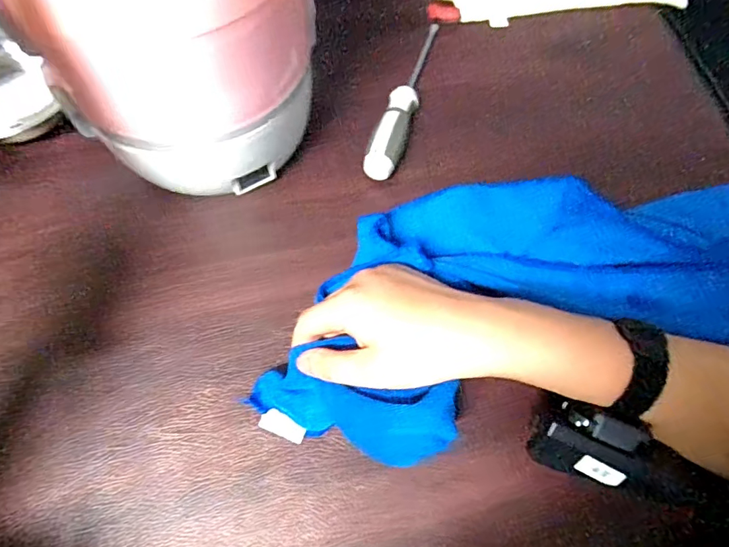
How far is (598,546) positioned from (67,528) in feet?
1.099

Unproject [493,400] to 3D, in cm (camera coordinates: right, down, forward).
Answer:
(8.3, 8.1, 30.6)

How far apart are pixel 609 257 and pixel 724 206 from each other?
107 mm

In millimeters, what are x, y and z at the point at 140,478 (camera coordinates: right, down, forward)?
(-143, 131, 304)

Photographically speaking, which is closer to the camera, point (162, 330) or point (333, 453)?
point (333, 453)

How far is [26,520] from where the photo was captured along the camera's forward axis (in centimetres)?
28.7

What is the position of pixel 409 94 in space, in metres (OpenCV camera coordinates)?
(0.038, -0.152, 0.405)

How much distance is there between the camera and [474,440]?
1.005ft

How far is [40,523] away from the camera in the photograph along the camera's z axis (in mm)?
287

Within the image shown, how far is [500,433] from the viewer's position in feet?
1.000

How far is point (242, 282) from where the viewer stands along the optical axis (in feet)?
1.196

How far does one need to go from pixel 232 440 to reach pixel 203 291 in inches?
4.42

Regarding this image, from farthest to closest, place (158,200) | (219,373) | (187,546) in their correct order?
(158,200), (219,373), (187,546)

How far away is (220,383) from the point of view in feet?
1.079

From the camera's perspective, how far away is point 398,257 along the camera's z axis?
0.321 m

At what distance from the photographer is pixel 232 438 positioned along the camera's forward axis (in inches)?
12.40

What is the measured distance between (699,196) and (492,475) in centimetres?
27.0

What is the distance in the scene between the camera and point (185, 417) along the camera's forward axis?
1.049 ft

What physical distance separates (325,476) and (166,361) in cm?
13.6

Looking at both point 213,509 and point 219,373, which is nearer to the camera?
point 213,509

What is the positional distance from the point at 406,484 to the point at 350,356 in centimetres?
9.3

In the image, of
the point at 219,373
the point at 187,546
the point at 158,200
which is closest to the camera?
the point at 187,546

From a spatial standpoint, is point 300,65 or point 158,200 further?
point 158,200
